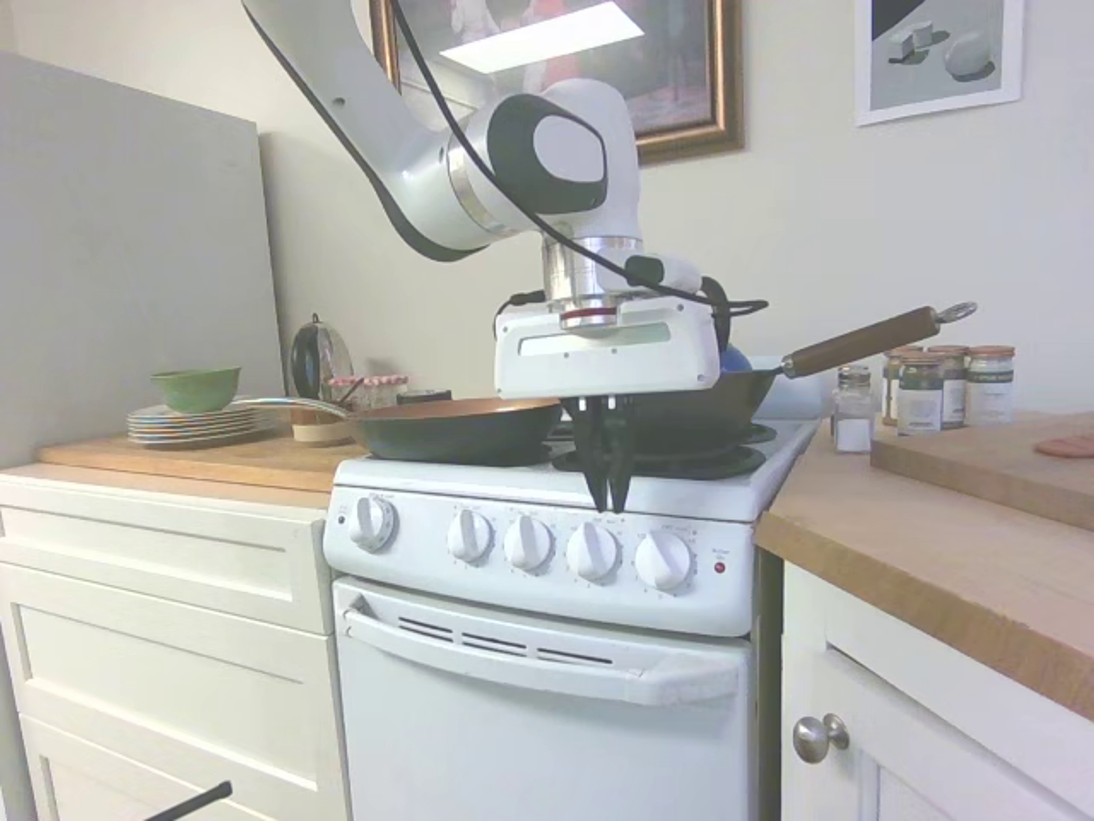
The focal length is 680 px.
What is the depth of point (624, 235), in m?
0.54
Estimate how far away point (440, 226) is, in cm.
52.9
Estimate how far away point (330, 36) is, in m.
0.47
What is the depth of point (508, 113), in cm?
46.0
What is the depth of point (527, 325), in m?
0.59
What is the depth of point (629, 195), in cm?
54.6
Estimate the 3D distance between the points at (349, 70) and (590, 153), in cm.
18.6
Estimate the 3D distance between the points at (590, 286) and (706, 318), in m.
0.09
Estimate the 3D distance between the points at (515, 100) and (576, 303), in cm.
16.0
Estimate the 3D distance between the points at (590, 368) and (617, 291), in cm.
7.0
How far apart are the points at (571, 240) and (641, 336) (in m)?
0.10
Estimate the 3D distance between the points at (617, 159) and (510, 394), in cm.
21.6
